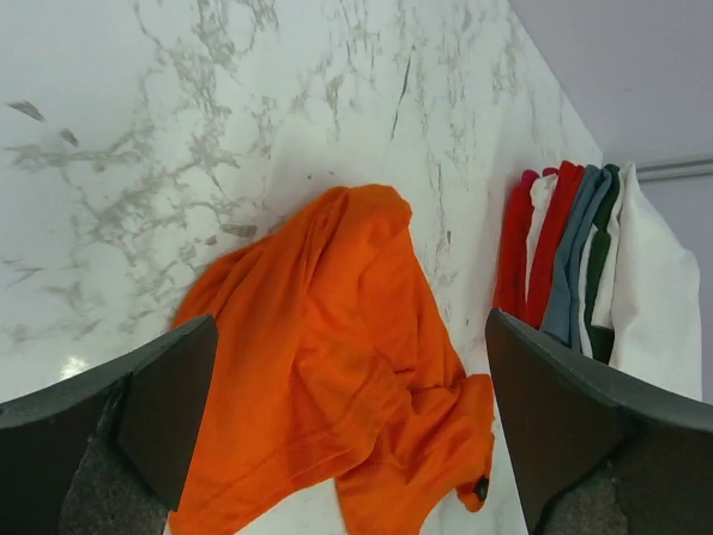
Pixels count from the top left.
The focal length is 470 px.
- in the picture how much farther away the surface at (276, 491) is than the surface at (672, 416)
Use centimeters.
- Roughly 22.6 centimeters
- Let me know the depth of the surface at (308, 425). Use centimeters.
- Roughly 31.0 centimeters
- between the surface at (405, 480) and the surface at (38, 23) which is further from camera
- The surface at (405, 480)
